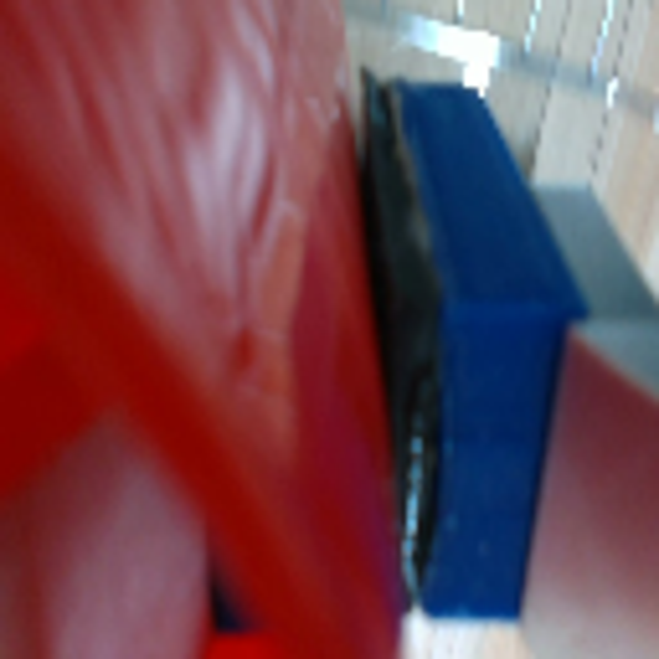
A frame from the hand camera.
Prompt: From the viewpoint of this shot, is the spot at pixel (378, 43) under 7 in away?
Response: no

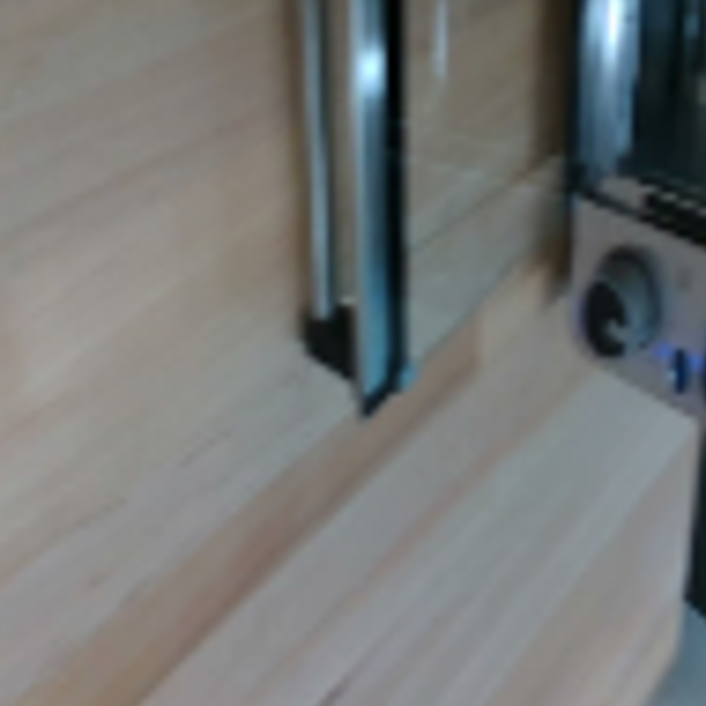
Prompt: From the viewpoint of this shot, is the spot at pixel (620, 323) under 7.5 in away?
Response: no

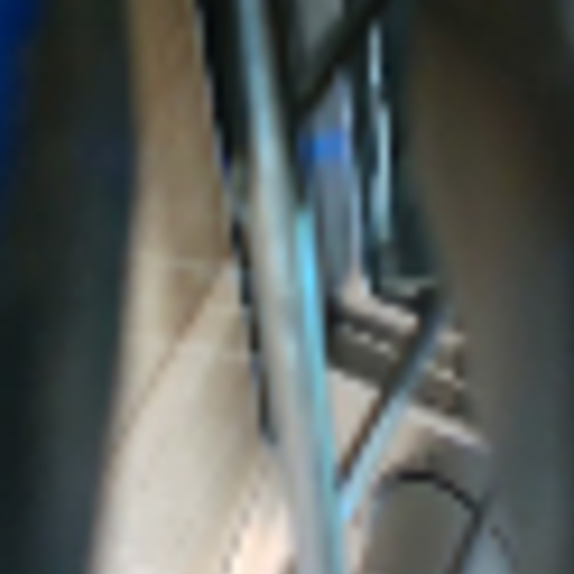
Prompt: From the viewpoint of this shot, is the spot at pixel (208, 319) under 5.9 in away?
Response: no

